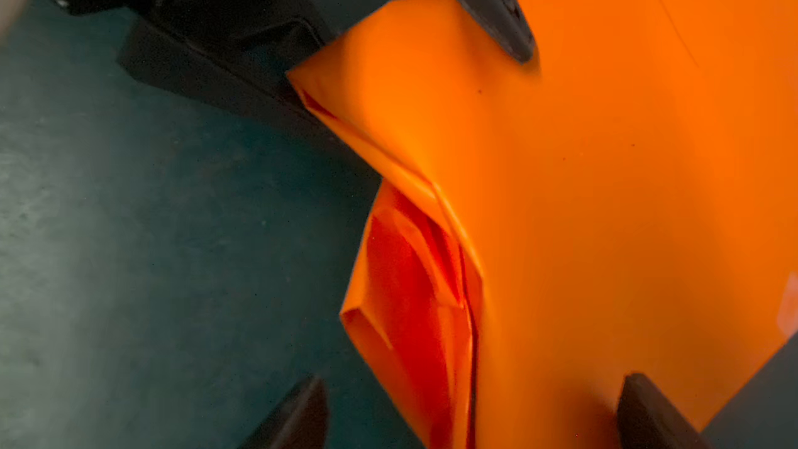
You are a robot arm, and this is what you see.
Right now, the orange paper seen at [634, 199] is 8 cm from the gripper tips.
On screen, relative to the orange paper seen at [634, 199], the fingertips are lower.
